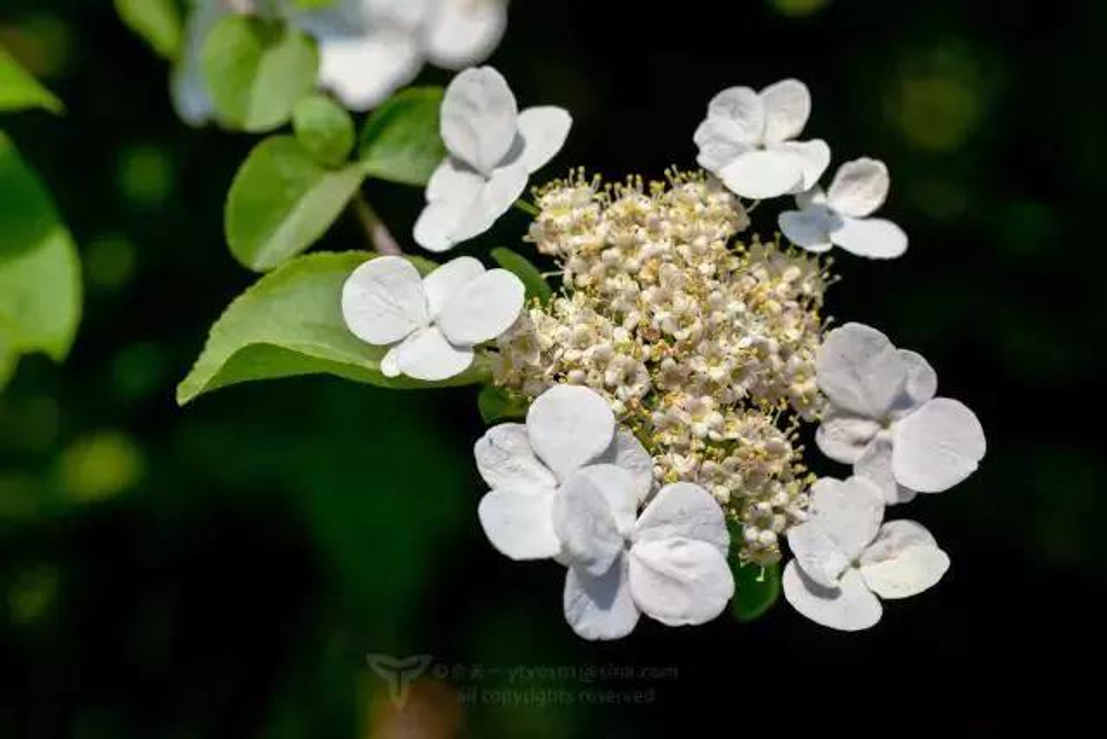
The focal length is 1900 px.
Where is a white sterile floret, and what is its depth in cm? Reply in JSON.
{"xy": [429, 312], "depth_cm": 26.2}
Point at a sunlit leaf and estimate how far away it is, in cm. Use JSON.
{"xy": [294, 331], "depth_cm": 26.5}
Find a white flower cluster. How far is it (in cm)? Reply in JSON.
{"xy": [675, 369], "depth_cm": 25.7}
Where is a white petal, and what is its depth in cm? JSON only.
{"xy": [479, 118], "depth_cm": 28.3}
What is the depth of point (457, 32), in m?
0.354
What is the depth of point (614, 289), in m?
0.261
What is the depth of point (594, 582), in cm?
24.5
